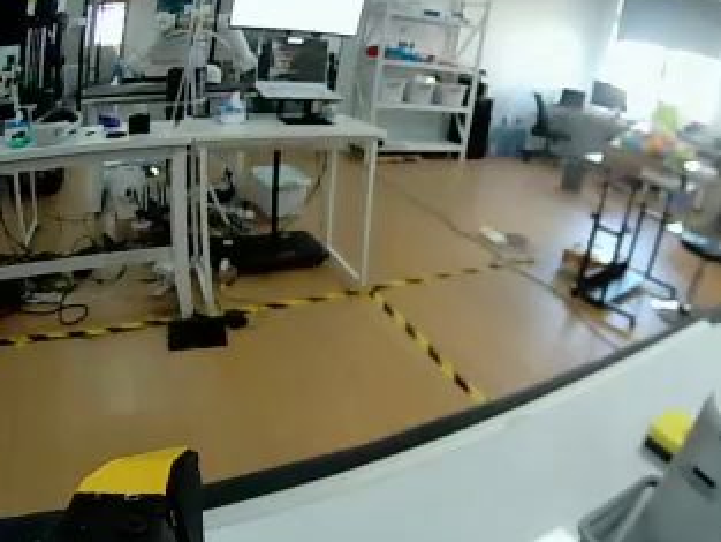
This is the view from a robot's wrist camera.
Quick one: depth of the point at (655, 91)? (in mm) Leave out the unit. 4222
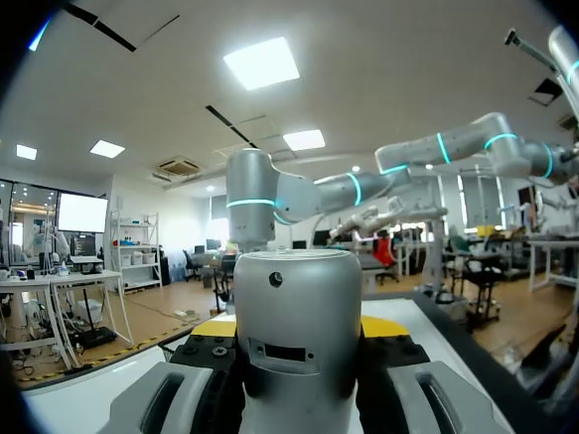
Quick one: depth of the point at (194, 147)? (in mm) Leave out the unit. 3215
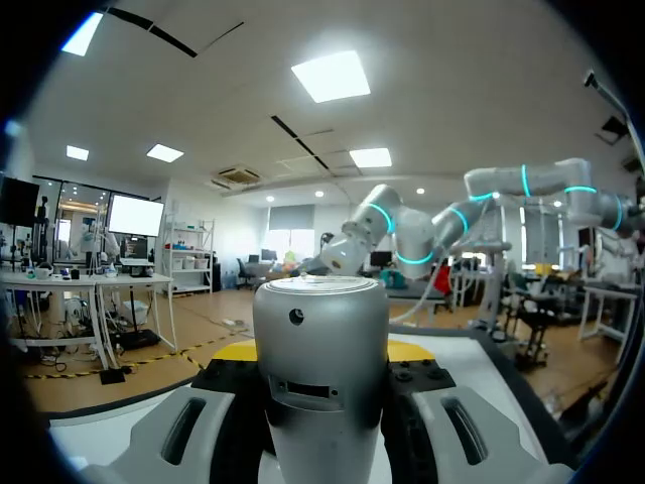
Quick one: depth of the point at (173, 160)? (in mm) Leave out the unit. 2922
